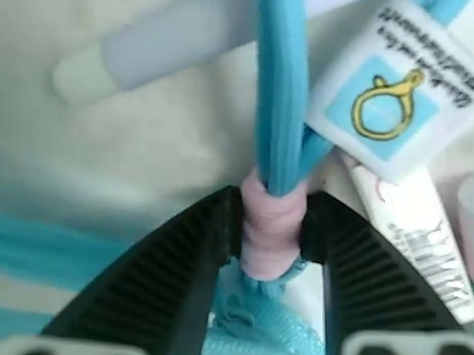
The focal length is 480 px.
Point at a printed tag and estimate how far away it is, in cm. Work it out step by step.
Position in the image: (404, 89)
Edge pixels: (345, 49), (450, 140)
Span in pixels = √((450 - 345)² + (140 - 49)²) = 139 px
Physical span ≈ 3.5 cm
Distance from the camera = focal length · physical span / span in pixels = 480 · 3.5 / 139 = 12.1 cm
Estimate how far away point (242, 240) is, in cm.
13.5
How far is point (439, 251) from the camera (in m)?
0.143
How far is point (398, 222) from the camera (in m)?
0.140
